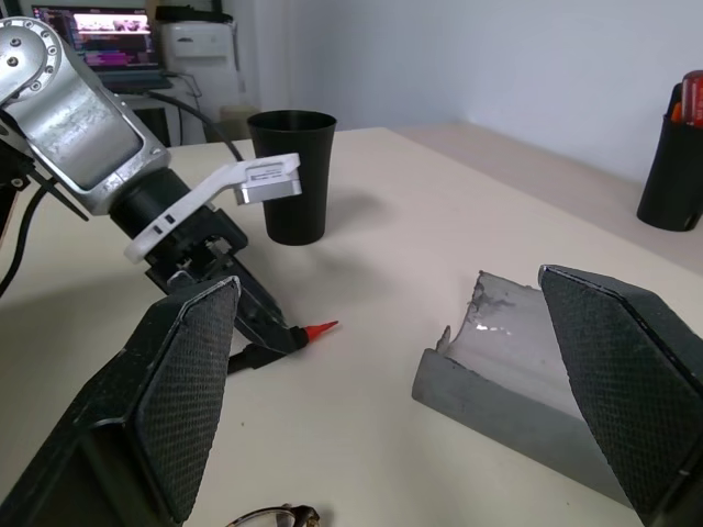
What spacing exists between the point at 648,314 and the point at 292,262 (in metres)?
0.340

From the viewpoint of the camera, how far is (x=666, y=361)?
64 millimetres

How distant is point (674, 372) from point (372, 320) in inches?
10.63

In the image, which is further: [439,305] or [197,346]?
[439,305]

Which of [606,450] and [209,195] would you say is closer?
[606,450]

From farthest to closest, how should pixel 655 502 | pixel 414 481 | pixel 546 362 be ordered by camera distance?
pixel 546 362 → pixel 414 481 → pixel 655 502

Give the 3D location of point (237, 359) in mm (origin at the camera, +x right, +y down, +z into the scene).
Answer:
(-72, 62, 279)

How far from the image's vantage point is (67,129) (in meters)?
0.229

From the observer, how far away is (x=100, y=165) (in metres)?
0.236

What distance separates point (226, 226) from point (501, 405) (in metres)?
0.184

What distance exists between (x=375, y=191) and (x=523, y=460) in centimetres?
37.1

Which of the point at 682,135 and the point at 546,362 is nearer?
the point at 546,362

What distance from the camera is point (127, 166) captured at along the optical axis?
0.789 ft

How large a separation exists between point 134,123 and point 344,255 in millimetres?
216

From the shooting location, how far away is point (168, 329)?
2.72 inches

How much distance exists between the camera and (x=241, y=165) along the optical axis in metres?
0.250

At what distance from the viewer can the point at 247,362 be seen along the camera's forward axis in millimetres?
280

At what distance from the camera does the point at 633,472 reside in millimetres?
70

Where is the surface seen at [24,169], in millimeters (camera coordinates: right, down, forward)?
(-188, -55, 248)

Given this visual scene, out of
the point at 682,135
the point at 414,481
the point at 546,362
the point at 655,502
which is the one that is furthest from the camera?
the point at 682,135

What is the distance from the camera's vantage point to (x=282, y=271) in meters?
0.382

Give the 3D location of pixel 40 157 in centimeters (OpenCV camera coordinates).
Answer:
(-16.4, -5.6, 22.7)
